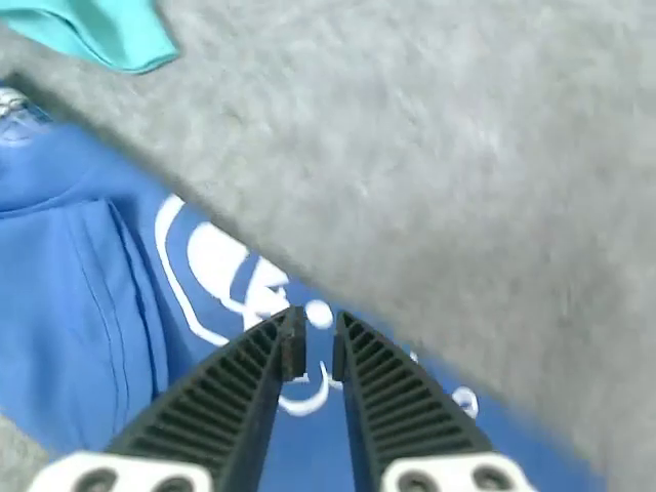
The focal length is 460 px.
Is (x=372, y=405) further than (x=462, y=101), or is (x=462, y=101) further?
(x=462, y=101)

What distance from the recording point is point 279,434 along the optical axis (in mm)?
209

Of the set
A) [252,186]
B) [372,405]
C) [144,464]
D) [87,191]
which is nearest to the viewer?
[144,464]

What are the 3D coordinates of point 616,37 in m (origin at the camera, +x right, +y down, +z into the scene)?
(0.128, -0.096, 0.213)

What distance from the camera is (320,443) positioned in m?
0.210

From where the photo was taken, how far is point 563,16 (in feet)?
0.692

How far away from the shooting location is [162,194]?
0.191m

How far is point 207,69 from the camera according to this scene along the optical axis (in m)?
0.203

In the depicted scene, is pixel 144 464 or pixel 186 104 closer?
pixel 144 464

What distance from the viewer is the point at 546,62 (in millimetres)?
212

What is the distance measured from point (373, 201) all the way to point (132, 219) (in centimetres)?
10.3

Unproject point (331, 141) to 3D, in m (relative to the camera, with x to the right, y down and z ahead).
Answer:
(-0.003, -0.047, 0.209)

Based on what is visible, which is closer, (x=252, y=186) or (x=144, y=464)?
(x=144, y=464)

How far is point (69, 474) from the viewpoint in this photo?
6.1cm

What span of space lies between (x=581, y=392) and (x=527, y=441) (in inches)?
1.46

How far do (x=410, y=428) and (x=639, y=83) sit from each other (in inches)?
8.30

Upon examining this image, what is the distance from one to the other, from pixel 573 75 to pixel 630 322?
12.0cm

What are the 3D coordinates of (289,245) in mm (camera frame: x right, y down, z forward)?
(-23, 0, 211)

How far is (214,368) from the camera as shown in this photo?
9.7cm

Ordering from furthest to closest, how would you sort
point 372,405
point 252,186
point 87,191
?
point 252,186 → point 87,191 → point 372,405

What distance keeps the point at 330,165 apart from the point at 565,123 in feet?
0.362

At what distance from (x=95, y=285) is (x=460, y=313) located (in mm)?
160

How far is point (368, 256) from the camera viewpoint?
0.701 ft
